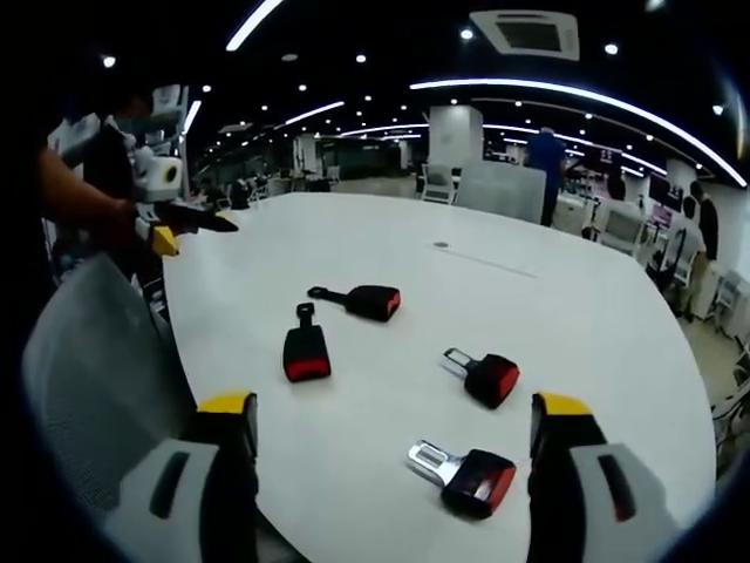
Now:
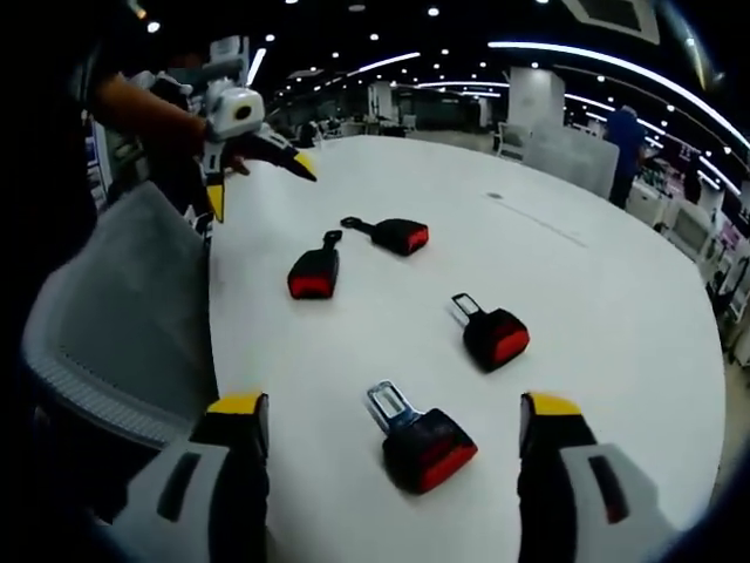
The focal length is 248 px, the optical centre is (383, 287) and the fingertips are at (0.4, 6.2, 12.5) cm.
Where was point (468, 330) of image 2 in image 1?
[467, 379]
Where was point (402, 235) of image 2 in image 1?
[381, 303]
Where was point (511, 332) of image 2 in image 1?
[506, 371]
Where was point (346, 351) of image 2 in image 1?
[366, 424]
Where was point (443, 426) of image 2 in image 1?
[488, 461]
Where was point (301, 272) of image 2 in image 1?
[296, 357]
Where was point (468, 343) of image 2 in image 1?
[469, 389]
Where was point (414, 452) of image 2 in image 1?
[470, 488]
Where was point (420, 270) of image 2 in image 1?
[401, 332]
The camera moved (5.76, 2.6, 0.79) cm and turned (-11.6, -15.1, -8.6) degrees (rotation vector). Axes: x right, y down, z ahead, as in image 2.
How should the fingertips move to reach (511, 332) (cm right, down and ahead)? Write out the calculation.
In image 1: (506, 371)
Lens distortion: too large to triangulate
Estimated depth ~ 18.1 cm
Right of the camera ~ 10.5 cm
Down from the camera ~ 3.7 cm
From the fingertips = (right, down, depth) - fingertips = (10.5, 3.7, 18.1) - (0.4, 6.2, 12.5) = (10.1, -2.5, 5.6) cm
Between the fingers? no
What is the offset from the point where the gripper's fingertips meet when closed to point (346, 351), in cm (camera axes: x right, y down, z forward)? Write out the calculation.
In image 1: (366, 424)
Lens distortion: large, but it mostly cancels out here
With the camera's turn undone = (366, 424) rotated by (11.6, 15.1, 8.6) degrees = (415, 366)
Disparity in x = 415 - 346 = 69 px
Pixels from centre = 415 - 383 = 32 px
Depth = (focal length * move right - pixels from centre * move ahead) / disparity = (248 * 5.76 - 32 * 0.79) / 69 = (1428.48 - 25.28) / 69 = 1403.2 / 69 = 20.3 cm
Right of the camera ~ -3.1 cm
Down from the camera ~ 5.4 cm
From the fingertips = (right, down, depth) - fingertips = (-3.1, 5.4, 20.3) - (0.4, 6.2, 12.5) = (-3.5, -0.8, 7.8) cm
Between the fingers? no
